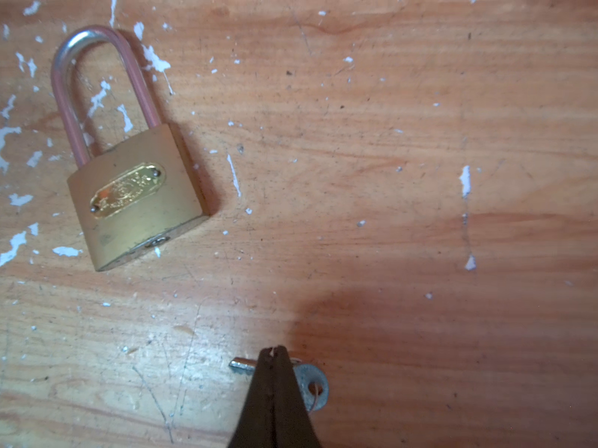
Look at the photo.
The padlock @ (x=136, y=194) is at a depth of 4 inches.
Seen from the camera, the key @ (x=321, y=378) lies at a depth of 4 inches.
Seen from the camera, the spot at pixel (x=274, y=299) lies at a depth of 5 inches.
